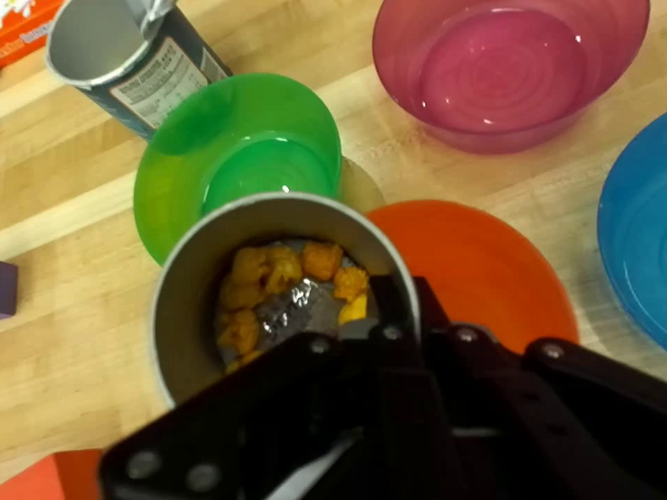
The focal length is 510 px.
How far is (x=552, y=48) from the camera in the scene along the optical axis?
28.1 cm

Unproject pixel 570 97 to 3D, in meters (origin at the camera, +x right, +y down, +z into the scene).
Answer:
(0.122, -0.079, 0.270)

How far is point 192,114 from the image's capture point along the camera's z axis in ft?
0.961

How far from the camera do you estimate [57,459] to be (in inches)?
10.12

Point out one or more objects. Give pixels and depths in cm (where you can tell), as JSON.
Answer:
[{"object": "orange bowl", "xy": [474, 271]}, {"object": "pink bowl", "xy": [501, 76], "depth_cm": 28.5}, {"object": "open can", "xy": [183, 326], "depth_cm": 17.2}, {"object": "blue tin", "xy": [164, 87], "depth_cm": 27.6}, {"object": "green bowl", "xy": [272, 169], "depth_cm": 30.9}]

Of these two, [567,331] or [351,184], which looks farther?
[351,184]

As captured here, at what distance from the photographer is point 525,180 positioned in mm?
265

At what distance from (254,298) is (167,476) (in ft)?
0.385

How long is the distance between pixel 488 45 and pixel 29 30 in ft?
1.161

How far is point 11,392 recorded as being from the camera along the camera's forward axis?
321mm

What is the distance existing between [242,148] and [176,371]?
190 millimetres

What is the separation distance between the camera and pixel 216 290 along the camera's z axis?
196 millimetres

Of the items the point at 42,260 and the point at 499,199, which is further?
the point at 42,260

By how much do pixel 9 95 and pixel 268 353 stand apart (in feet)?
1.365

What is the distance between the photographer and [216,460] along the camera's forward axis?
0.275 feet

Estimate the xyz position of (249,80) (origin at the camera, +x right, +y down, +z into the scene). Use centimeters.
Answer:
(-4.8, -9.5, 28.5)

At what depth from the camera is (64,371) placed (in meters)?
0.314

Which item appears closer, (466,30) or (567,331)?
(567,331)
